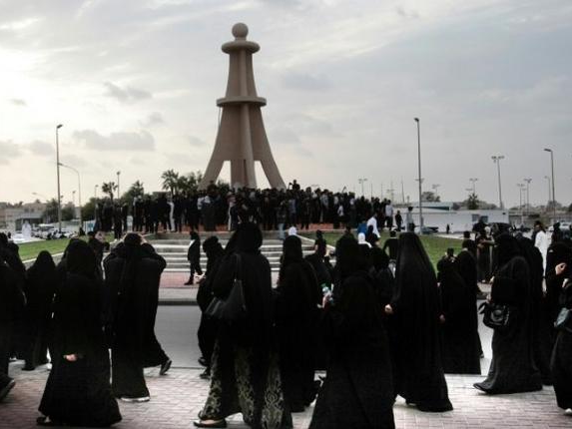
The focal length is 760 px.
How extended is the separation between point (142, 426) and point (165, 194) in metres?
25.5

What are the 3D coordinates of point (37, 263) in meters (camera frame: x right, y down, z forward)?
(-3.12, 0.62, 9.49)

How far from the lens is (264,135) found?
52.3 meters

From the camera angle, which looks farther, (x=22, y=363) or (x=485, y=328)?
(x=485, y=328)

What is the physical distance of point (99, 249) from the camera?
14188 millimetres

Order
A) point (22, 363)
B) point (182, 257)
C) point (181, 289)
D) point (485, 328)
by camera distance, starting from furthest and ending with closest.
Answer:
1. point (182, 257)
2. point (181, 289)
3. point (485, 328)
4. point (22, 363)

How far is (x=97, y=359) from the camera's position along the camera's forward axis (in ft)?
22.2

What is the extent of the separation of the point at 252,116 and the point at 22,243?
18.1 metres

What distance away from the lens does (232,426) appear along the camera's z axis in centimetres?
686

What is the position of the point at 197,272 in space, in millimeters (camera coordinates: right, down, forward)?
(-2487, 1634, 21267)

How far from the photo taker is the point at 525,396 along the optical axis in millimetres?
7948

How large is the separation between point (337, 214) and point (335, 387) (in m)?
27.1

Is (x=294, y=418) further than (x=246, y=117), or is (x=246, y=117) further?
(x=246, y=117)

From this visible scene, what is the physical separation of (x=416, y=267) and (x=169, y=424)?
270 cm

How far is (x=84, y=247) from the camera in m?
6.77

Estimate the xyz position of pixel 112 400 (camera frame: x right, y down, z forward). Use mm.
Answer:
(-1560, 1672, 6803)

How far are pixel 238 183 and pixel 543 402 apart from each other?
43246 millimetres

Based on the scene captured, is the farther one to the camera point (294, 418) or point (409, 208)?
point (409, 208)

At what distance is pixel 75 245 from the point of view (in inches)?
266

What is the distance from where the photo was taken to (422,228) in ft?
173

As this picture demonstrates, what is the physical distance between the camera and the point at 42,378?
356 inches

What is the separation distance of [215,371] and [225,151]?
4493 centimetres

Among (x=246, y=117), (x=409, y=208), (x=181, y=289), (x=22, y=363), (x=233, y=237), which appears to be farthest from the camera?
(x=246, y=117)
